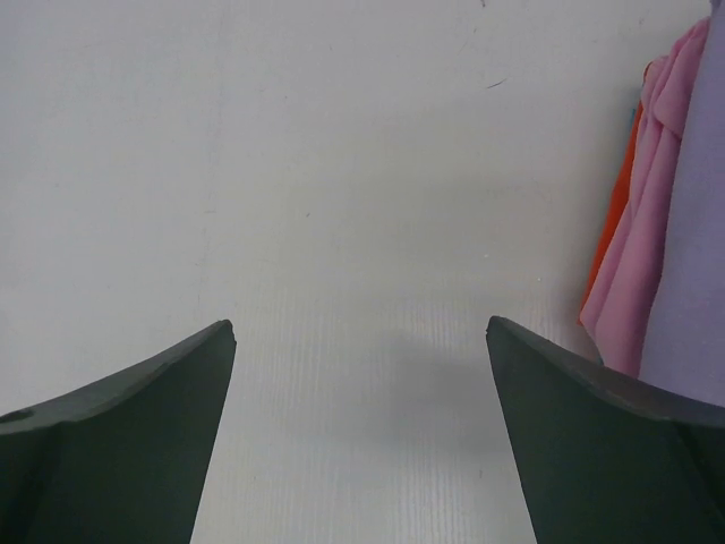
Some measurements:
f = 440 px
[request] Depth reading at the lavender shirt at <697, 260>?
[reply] 6.8 inches.
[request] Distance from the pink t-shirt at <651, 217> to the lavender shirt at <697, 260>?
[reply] 1.3 inches.
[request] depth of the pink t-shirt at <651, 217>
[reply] 7.8 inches.
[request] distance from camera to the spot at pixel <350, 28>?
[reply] 13.5 inches.
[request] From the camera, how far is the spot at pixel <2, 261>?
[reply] 15.8 inches.
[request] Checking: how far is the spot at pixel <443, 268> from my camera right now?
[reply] 11.5 inches.
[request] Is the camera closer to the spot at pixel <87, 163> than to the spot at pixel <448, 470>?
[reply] No.
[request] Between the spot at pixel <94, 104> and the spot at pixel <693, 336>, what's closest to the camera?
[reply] The spot at pixel <693, 336>.
